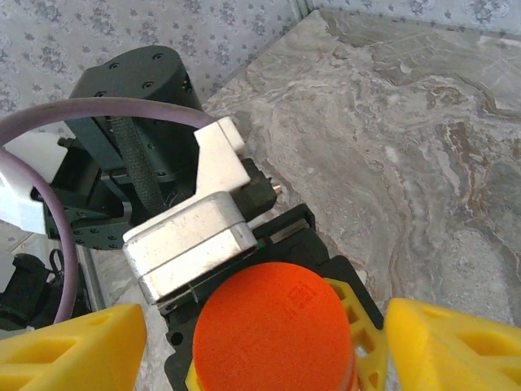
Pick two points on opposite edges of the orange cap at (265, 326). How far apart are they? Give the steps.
Actual size ≈ 4.6 cm
Opposite edges: (196, 326), (348, 326)
Apparent size = 348 - 196 = 152 px
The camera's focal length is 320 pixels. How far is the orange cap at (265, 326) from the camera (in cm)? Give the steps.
Distance from the camera = focal length · actual size / apparent size = 320 · 4.6 / 152 = 9.7 cm
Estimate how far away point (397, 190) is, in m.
0.399
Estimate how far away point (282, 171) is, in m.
0.498
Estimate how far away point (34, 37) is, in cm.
55.2
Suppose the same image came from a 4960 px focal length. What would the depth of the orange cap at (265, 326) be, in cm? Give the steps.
Distance from the camera = focal length · actual size / apparent size = 4960 · 4.6 / 152 = 150.1 cm
